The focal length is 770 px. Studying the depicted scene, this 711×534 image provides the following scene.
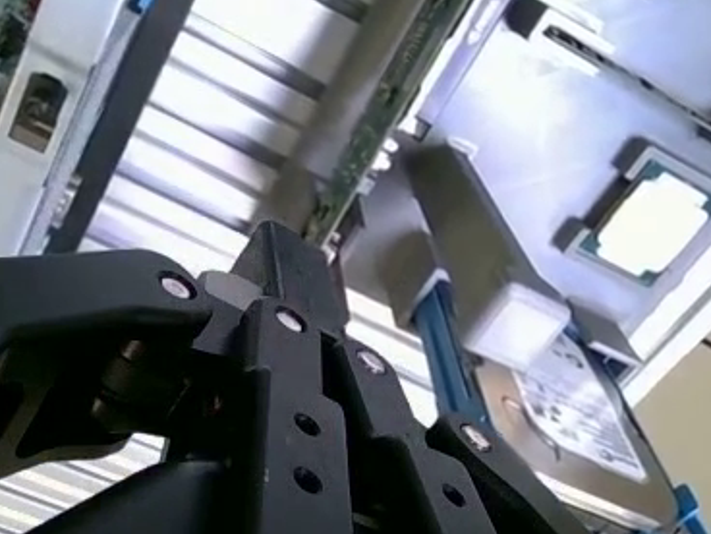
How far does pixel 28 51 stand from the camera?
0.17 metres

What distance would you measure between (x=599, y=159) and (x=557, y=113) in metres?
0.03

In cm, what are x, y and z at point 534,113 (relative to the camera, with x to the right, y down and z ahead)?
(8.1, -7.1, 37.0)

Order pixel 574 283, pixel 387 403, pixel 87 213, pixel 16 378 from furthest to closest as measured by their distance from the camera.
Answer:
1. pixel 574 283
2. pixel 87 213
3. pixel 387 403
4. pixel 16 378

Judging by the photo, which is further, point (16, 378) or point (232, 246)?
point (232, 246)

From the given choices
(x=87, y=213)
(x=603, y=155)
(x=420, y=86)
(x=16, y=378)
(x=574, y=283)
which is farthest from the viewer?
(x=574, y=283)

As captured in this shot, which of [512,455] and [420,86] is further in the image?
[420,86]

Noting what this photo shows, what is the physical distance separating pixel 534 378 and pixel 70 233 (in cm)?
22.4

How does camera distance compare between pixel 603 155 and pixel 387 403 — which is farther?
pixel 603 155

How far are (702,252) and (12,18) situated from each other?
0.35m

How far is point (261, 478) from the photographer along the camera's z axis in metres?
0.08

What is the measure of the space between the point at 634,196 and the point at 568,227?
3.4 centimetres

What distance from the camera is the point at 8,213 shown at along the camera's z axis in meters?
0.19

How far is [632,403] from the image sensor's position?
0.47 metres

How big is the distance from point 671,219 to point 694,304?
7.6 cm

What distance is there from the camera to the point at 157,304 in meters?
0.10

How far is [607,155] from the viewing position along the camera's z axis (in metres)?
0.38

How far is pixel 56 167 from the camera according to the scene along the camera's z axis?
0.648 ft

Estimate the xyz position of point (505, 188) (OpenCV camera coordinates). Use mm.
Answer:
(72, -38, 387)

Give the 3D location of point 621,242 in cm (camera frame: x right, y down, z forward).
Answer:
(12.8, -1.1, 39.3)

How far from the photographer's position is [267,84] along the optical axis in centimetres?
35.4

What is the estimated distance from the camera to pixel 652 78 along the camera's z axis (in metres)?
0.37

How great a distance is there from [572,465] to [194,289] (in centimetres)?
23.2
